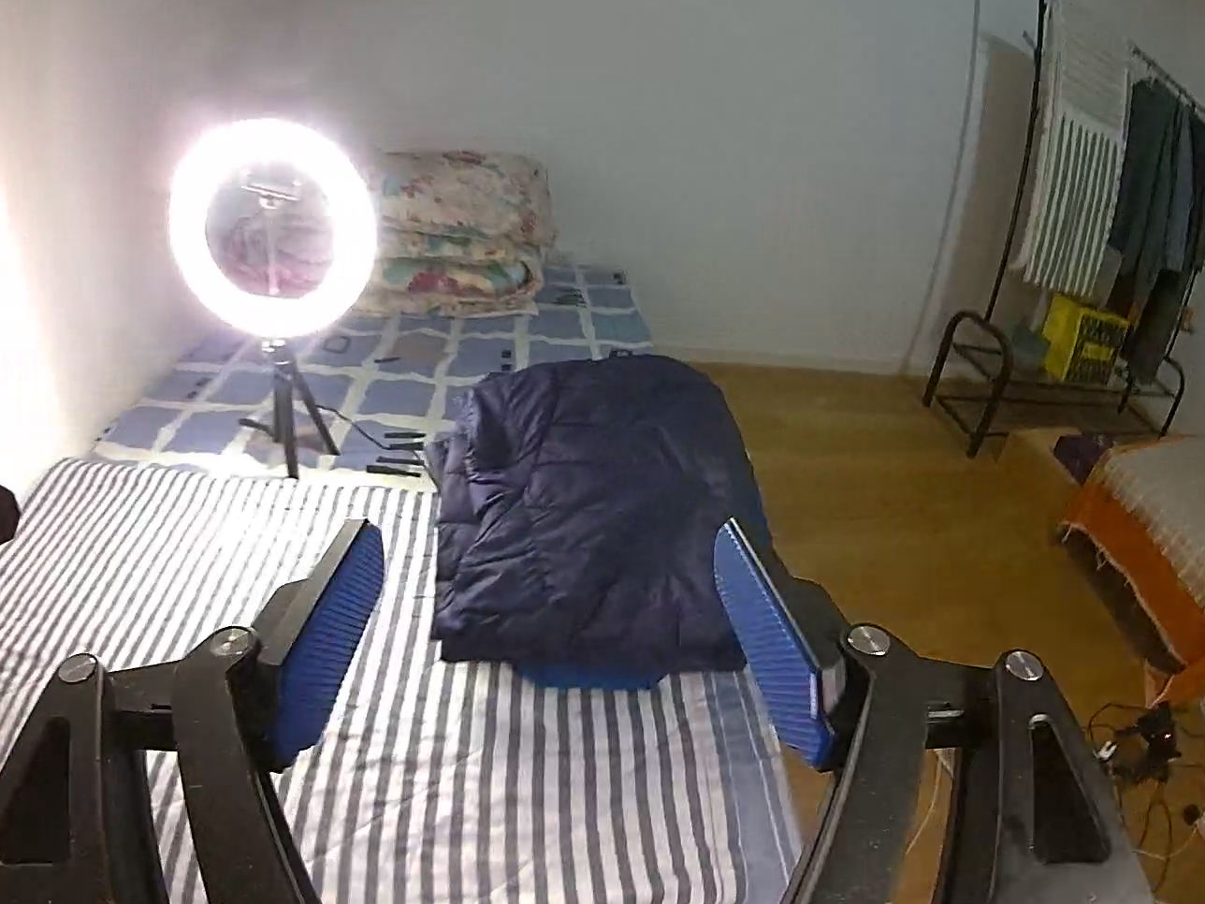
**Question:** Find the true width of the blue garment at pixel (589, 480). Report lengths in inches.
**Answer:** My estimate is 11.1 in.

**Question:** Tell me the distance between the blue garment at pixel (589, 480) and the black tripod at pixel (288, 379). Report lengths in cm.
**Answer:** Looks like 41.7 cm.

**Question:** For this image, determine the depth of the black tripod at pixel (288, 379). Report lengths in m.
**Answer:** Its depth is about 0.677 m.

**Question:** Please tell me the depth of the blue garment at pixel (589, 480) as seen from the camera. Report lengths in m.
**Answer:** About 0.495 m.

